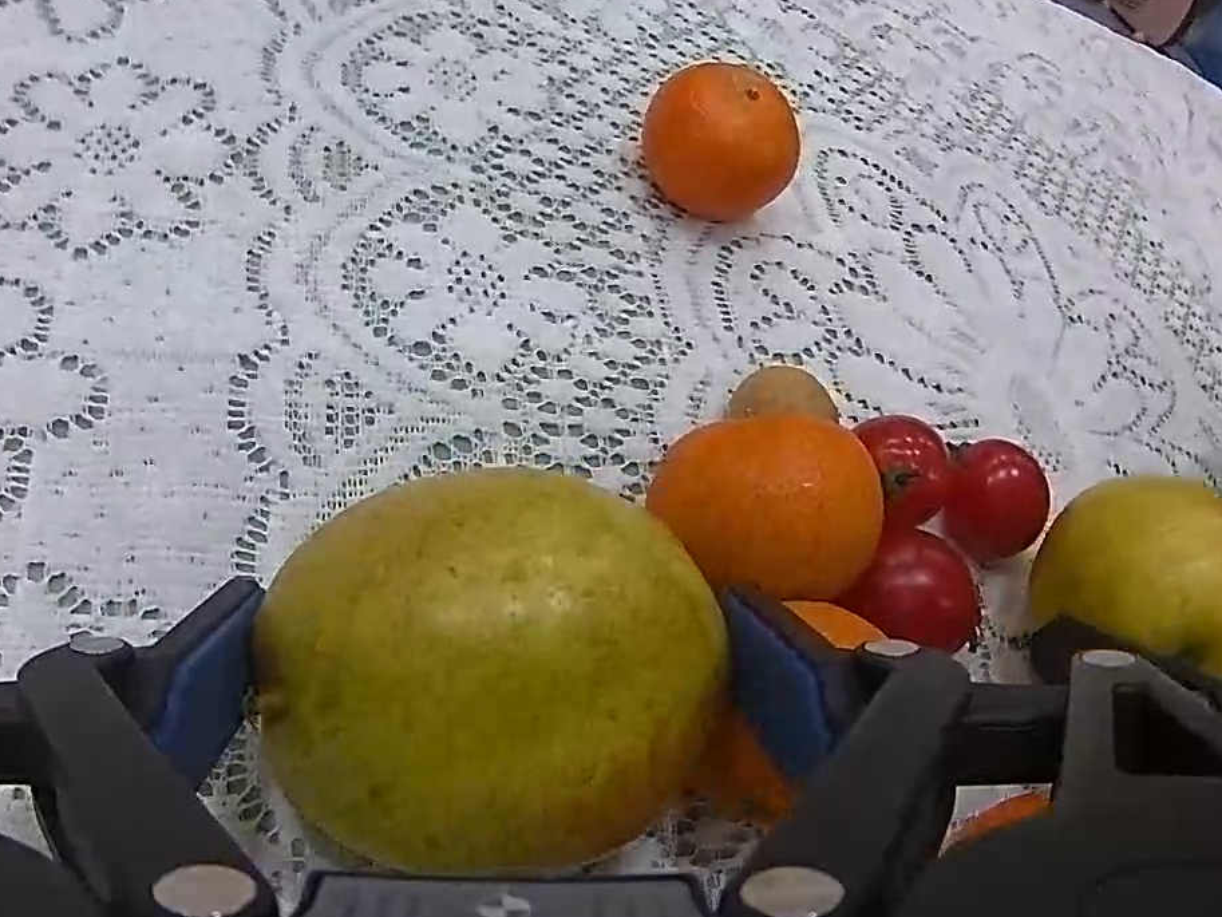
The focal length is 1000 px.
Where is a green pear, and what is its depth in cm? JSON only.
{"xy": [491, 670], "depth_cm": 11.7}
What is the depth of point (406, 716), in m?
0.12
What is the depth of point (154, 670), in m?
0.11
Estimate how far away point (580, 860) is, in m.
0.12
